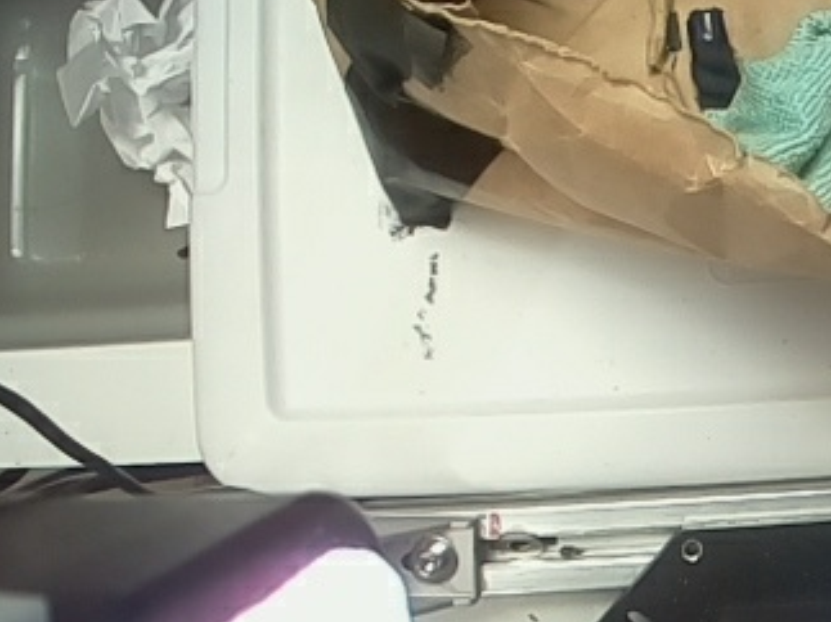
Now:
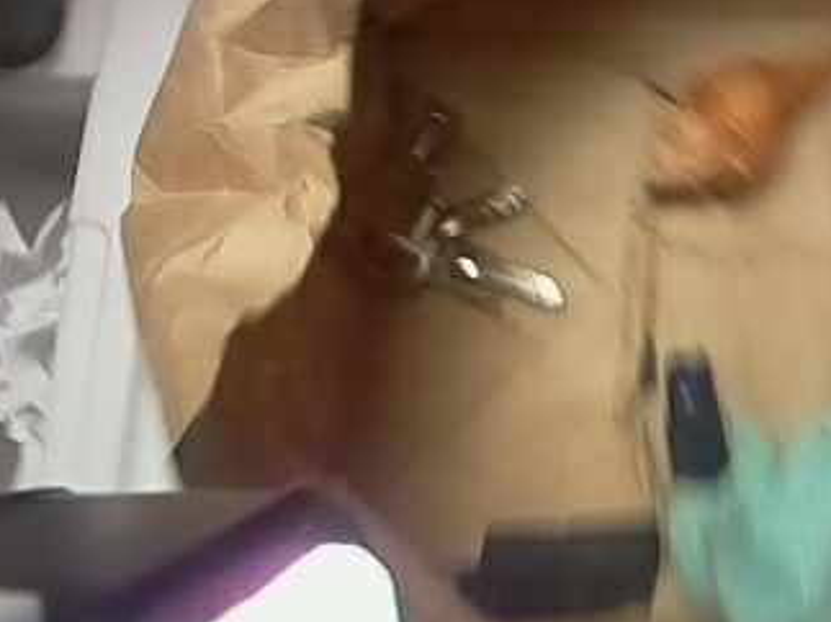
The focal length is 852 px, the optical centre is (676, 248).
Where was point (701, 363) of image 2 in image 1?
[712, 9]
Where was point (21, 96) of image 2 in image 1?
out of view
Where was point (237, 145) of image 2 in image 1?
out of view
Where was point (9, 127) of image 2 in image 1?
out of view
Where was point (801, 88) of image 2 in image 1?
out of view
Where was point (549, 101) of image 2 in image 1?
out of view
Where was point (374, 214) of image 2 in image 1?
out of view
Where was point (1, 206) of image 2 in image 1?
out of view
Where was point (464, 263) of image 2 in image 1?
out of view
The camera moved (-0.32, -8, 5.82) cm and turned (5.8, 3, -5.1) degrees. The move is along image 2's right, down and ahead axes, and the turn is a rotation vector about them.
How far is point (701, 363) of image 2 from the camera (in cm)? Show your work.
In image 1: (712, 9)
Lens distortion: small
Without the rotation = (712, 9) rotated by (-5.8, -3, 5.1) degrees = (684, 102)
Shift in y = 102 - 363 = -261 px
Pixels from centre = 102 - 248 = -146 px
Depth = (focal length * move down - pixels from centre * move ahead) / shift = (852 * (-8) - (-146) * 5.82) / (-261) = (-6816 - (-849.72)) / (-261) = -5966.28 / (-261) = 22.9 cm
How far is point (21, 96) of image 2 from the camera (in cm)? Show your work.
In image 1: out of view, so can't triangulate
Estimated depth ~ 27.6 cm
